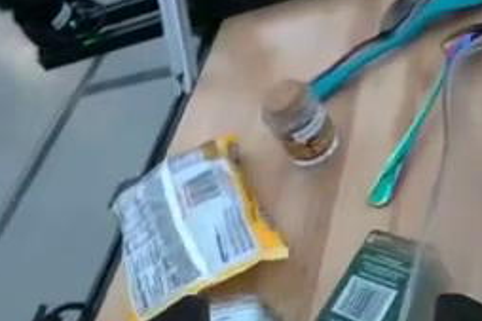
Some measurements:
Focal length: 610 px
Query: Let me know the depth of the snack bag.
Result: roughly 42.0 centimetres
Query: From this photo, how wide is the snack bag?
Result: roughly 10.6 centimetres
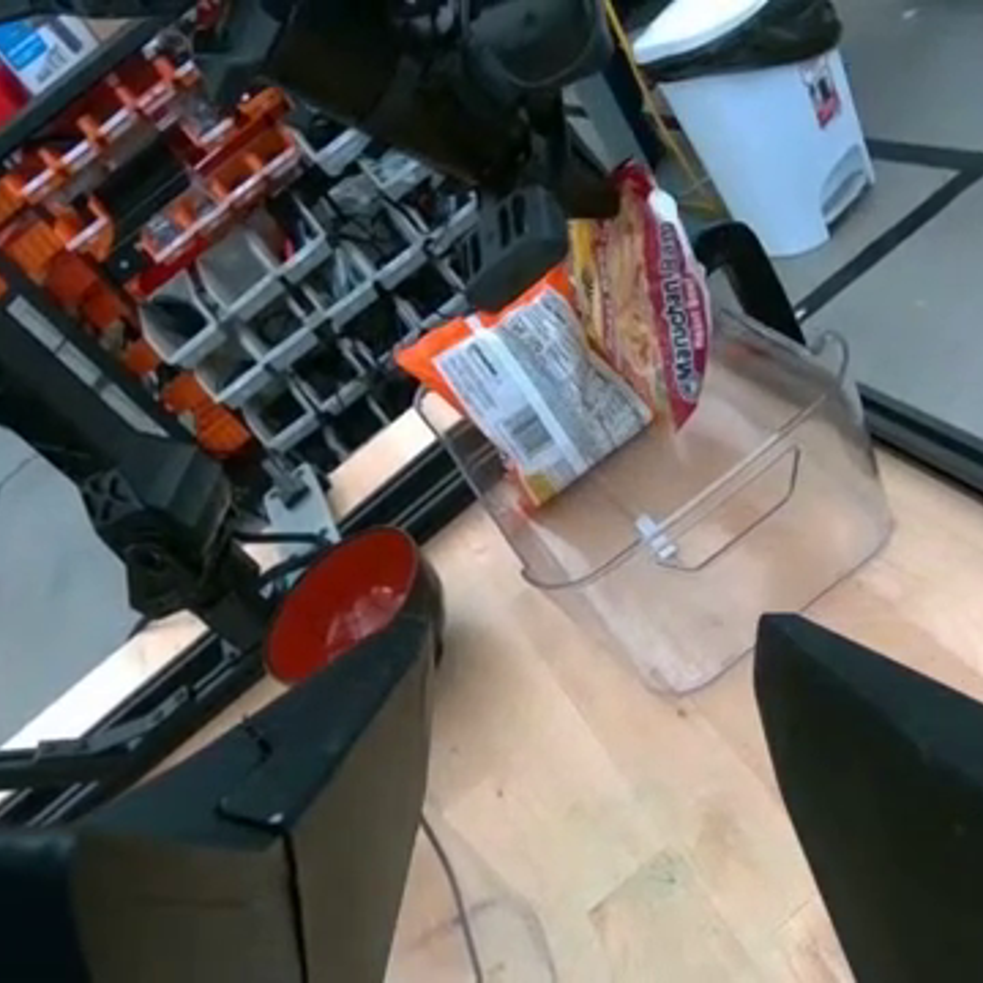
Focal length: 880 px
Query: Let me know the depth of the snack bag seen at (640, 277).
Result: roughly 45.3 centimetres
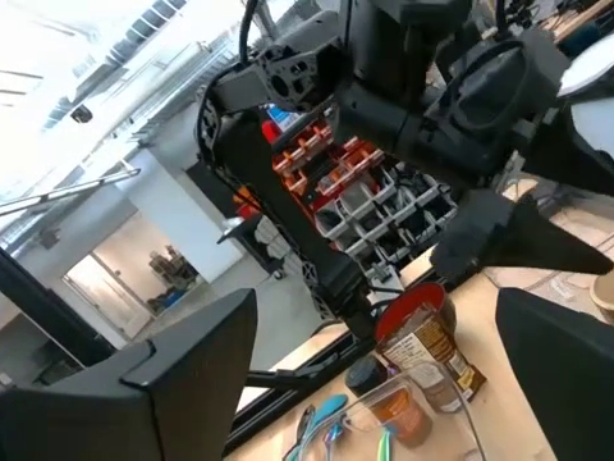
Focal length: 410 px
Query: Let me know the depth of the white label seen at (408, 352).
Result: roughly 43.5 centimetres
